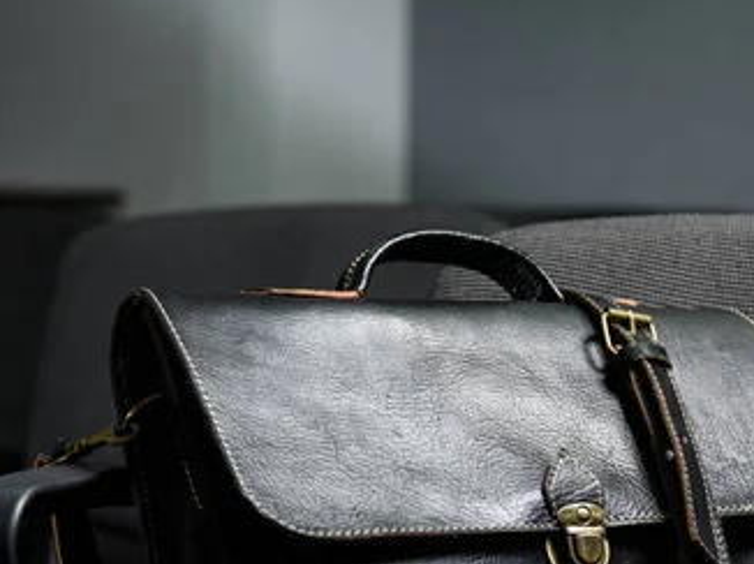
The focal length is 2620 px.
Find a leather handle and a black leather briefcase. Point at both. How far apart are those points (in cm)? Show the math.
Leather handle: at (456, 257), depth ≈ 150.9 cm
Black leather briefcase: at (489, 551), depth ≈ 134.4 cm
Offset across the image ≈ 16.7 cm
Depth offset = 150.9 - 134.4 = 16.5 cm
Total distance = sqrt(offset across the image^2 + depth offset^2) = sqrt(16.7^2 + 16.5^2) = 23.5 cm
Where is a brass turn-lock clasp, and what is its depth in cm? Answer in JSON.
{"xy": [579, 544], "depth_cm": 134.7}
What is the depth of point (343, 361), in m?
1.362
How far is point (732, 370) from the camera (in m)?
1.480
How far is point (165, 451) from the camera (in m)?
1.357
